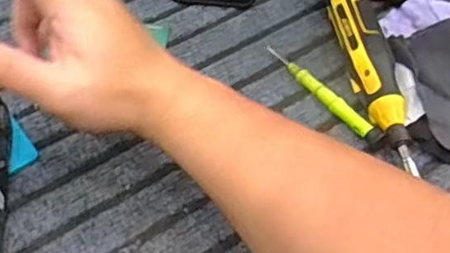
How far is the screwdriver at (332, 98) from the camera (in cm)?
47.8
